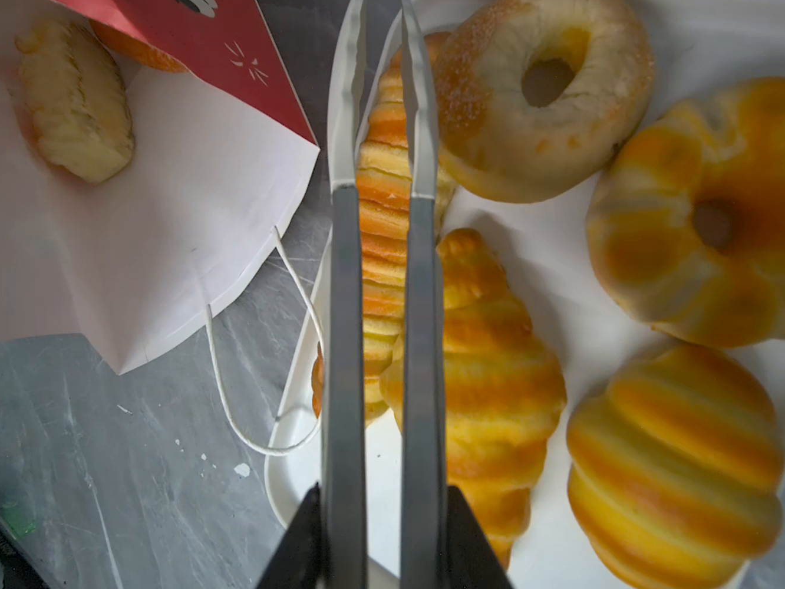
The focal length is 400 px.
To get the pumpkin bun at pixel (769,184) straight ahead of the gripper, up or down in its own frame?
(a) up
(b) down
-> a
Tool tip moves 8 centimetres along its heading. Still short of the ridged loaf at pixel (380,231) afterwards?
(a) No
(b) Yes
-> b
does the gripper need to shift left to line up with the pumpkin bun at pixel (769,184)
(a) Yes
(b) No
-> b
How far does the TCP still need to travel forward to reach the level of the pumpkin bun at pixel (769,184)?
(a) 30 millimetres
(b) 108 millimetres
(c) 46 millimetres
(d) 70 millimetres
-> d
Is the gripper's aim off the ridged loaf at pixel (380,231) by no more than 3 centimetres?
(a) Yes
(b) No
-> a
